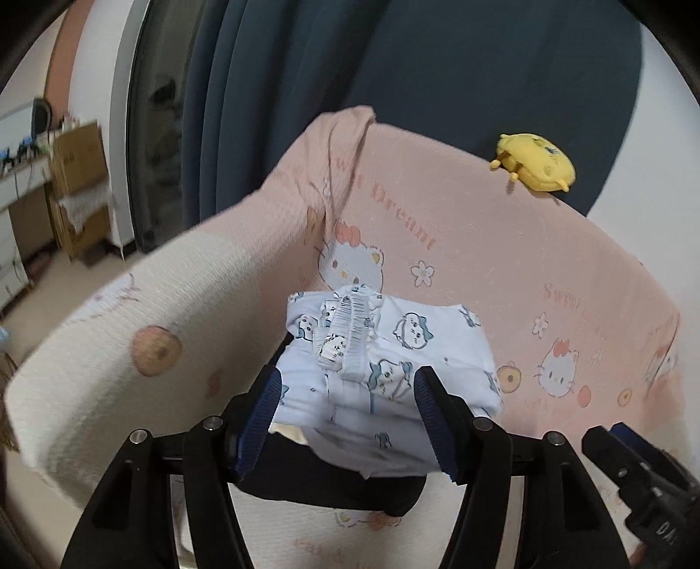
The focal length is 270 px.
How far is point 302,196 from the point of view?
42.1cm

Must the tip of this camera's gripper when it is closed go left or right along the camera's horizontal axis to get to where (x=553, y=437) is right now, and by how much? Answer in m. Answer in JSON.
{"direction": "right", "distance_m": 0.069}

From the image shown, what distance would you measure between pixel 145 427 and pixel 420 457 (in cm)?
25.8

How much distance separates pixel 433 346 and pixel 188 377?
0.825 feet

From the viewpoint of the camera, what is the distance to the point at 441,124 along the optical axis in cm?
44.7

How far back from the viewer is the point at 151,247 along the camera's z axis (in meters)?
1.43

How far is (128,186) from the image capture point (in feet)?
3.71

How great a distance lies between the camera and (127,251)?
1.33 meters

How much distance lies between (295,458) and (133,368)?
0.20 metres

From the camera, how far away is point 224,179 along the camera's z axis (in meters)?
0.49

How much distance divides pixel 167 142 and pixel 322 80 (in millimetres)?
1508

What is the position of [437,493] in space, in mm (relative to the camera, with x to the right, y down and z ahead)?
(144, 310, 323)

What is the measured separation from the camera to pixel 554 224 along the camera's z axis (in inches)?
17.11

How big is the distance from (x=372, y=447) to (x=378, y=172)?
47.2 centimetres

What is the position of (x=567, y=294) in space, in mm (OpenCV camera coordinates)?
(513, -5, 468)

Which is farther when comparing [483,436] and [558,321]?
[558,321]

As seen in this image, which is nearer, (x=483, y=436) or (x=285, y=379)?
(x=483, y=436)

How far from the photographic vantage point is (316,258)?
0.49 meters

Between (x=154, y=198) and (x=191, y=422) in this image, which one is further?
(x=154, y=198)

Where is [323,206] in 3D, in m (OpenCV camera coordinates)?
(-0.040, -0.158, 0.455)

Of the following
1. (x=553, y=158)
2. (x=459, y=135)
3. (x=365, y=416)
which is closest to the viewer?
(x=365, y=416)

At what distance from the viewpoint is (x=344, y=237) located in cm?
53.8

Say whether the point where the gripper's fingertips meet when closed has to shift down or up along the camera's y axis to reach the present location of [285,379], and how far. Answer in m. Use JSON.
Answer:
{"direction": "down", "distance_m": 0.031}

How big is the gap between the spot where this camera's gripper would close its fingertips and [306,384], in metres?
0.08

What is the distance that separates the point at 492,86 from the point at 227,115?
0.54 metres

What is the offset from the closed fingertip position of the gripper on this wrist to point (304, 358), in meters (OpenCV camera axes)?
(-0.034, 0.016, 0.083)

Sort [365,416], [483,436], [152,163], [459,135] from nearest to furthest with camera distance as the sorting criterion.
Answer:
1. [483,436]
2. [365,416]
3. [459,135]
4. [152,163]
